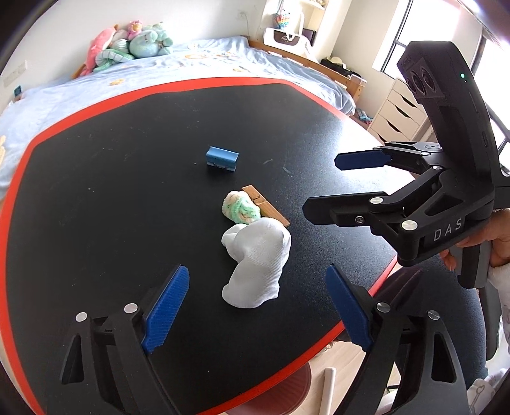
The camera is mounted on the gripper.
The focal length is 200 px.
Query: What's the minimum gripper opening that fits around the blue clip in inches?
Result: 0.8 inches.
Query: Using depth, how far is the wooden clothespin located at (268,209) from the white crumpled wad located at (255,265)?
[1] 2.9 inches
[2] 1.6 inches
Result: 1
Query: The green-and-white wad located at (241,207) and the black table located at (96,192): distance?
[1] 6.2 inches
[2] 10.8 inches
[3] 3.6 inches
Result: 1
